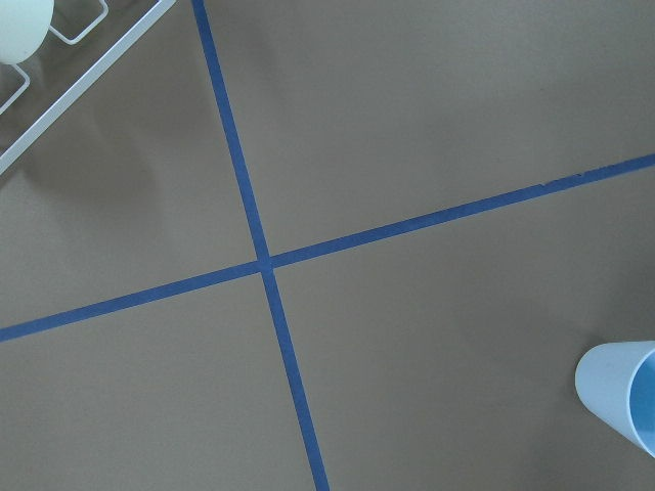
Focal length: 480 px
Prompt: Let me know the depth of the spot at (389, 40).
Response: Looks like 0.399 metres.

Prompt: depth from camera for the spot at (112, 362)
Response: Somewhere near 0.373 metres.

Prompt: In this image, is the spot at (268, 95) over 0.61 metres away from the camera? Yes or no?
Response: no

